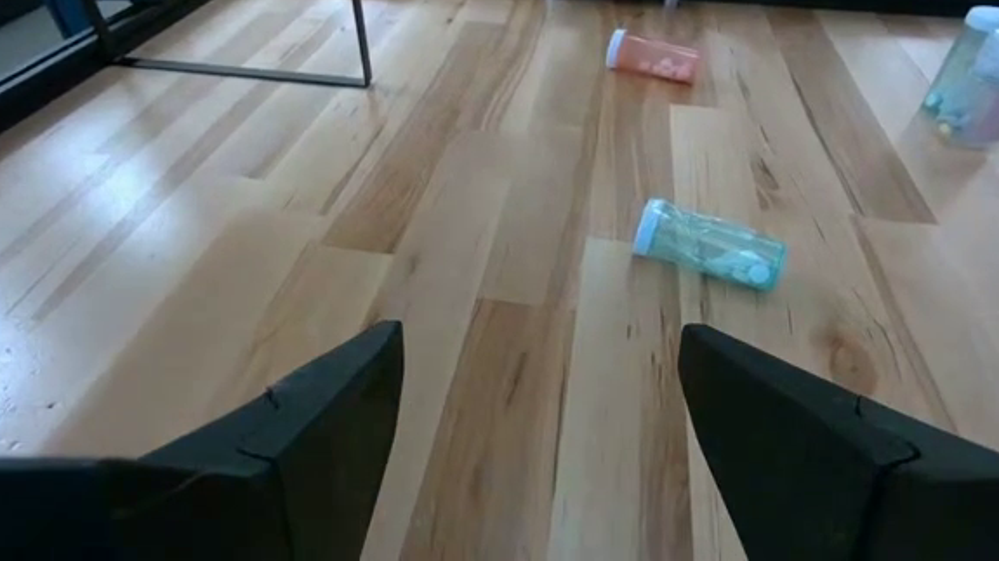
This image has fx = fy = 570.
Cropping steadily from the left border, which object starts losing pixels first: the pink bottle at <655, 58> or the white cap at <987, 16>?
the pink bottle
In 'from the camera, the pink bottle at <655, 58> is on the ___ of the white cap at <987, 16>', which option is incorrect, left or right?
right
